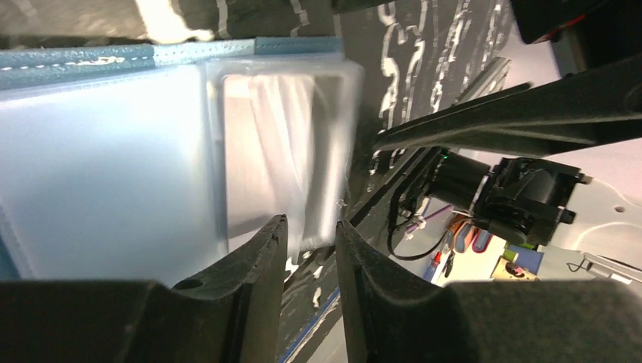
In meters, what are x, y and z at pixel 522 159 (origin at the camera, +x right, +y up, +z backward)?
(0.232, 0.028, -0.362)

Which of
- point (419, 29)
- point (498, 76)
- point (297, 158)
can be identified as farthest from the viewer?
point (498, 76)

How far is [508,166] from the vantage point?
36.5cm

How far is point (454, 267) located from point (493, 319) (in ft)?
3.41

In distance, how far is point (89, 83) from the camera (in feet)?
0.29

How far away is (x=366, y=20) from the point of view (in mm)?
181

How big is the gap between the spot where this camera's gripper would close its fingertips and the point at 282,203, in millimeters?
43

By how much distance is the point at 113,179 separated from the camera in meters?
0.10

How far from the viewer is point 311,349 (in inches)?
12.87

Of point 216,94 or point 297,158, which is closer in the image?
point 216,94

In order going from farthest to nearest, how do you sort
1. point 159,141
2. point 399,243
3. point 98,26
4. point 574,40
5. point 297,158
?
point 399,243 → point 297,158 → point 574,40 → point 159,141 → point 98,26

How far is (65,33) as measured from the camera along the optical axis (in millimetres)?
80

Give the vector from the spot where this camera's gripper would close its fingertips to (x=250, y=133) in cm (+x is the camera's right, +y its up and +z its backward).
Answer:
(-2.6, 4.0, 0.4)

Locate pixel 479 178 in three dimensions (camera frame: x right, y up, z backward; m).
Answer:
(0.189, 0.008, -0.374)

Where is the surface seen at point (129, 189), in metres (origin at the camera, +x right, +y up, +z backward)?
(-0.062, -0.002, -0.110)

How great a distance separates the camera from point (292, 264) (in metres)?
0.23

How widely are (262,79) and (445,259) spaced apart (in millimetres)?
793

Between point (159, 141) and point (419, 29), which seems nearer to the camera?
point (159, 141)

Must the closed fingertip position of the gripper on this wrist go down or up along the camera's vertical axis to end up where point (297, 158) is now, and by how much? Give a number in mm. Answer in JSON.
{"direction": "up", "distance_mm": 32}

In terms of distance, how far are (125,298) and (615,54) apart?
0.18 m

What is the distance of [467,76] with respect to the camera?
1.293 ft

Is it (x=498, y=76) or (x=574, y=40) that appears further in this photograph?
(x=498, y=76)

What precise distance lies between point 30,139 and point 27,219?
23mm

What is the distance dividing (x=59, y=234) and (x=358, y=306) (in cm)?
9.0

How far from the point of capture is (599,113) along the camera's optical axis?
89mm

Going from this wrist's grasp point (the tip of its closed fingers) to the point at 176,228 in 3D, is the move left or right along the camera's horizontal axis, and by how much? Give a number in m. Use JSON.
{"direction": "left", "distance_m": 0.053}

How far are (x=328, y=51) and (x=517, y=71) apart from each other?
20.90 inches
